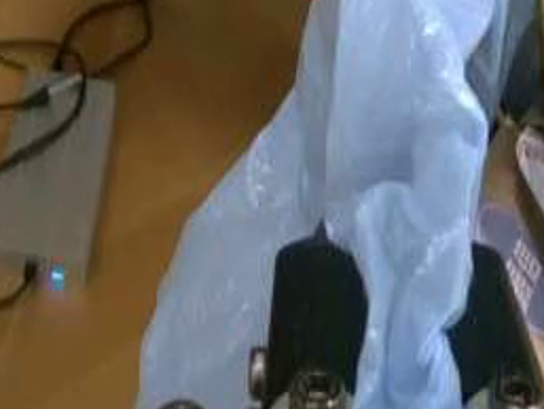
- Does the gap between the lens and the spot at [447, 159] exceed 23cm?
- No.
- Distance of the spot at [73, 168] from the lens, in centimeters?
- 102.7cm.
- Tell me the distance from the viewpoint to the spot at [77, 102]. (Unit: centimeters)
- 107.8cm.
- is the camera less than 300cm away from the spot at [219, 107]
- Yes.
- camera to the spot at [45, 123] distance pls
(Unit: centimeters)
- 104.9cm.
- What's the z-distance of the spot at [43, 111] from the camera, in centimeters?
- 105.8cm.
